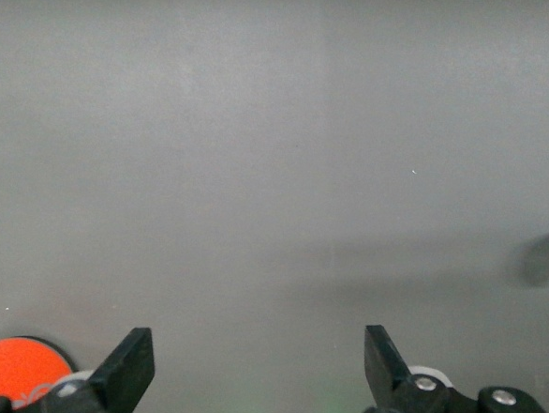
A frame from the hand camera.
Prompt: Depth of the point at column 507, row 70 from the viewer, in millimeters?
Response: 544

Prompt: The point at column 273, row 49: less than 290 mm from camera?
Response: No

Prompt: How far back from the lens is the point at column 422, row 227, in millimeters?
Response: 586

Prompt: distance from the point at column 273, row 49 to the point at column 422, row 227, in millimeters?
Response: 365

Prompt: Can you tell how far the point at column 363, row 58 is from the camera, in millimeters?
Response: 546

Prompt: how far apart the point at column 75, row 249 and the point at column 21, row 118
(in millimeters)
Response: 220

